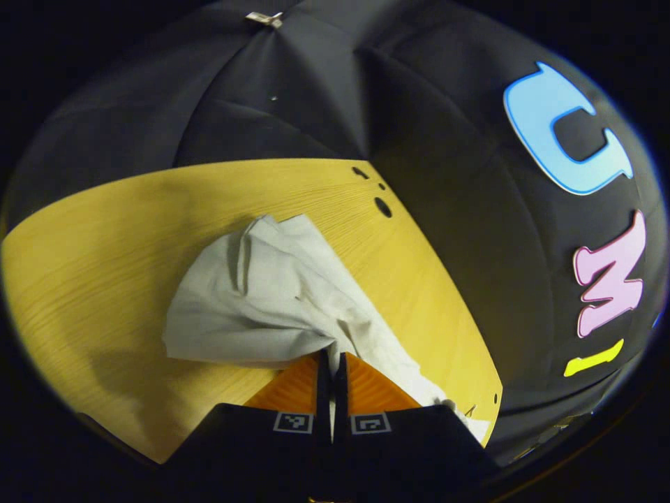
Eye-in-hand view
### Camera-to-pixel (x=226, y=130) range (millimeters)? Answer in JSON.
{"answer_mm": 432}

### Camera-to-pixel (x=325, y=372) range (millimeters)? Answer in JSON.
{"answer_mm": 102}

### Camera-to-pixel (x=470, y=314) range (millimeters)? Answer in JSON.
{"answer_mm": 534}

### Camera-to-pixel (x=366, y=108) range (millimeters)? Answer in JSON.
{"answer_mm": 437}

### Camera-to-pixel (x=405, y=93) range (millimeters)? Answer in JSON.
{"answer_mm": 348}

